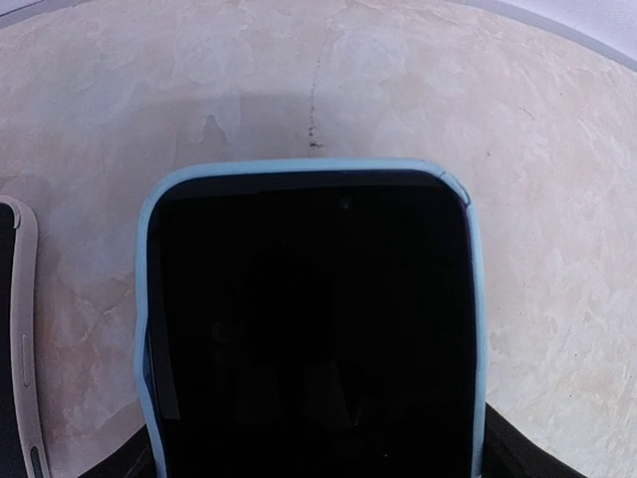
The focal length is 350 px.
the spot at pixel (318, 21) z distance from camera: 13 centimeters
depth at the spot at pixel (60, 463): 8 centimeters
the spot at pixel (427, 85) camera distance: 13 centimeters
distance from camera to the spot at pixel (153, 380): 7 centimeters
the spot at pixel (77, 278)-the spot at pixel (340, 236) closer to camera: the spot at pixel (340, 236)
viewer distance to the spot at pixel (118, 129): 11 centimeters
